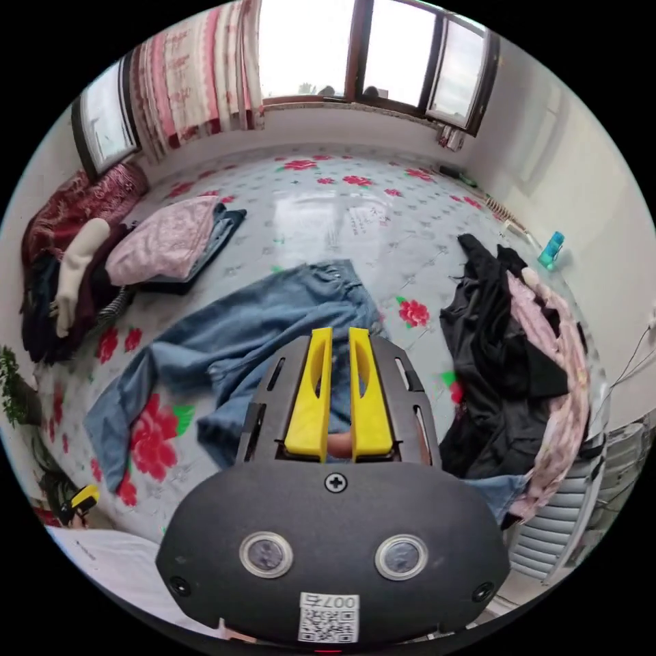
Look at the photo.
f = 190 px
Looking at the point at [434, 328] and the point at [465, 452], what sits nearer the lens is the point at [465, 452].
Comparing the point at [229, 270] with the point at [469, 395], the object at greater depth is the point at [229, 270].
Of the point at [309, 221] and the point at [193, 294], the one nearer the lens is the point at [193, 294].
The camera is separated from the point at [462, 430] by 297 millimetres.
Measured in 3D, the distance from the point at [465, 452] to the point at [193, 294] is 723 millimetres.
Taking depth into account, the point at [469, 395] and the point at [229, 270] are 655 millimetres apart.
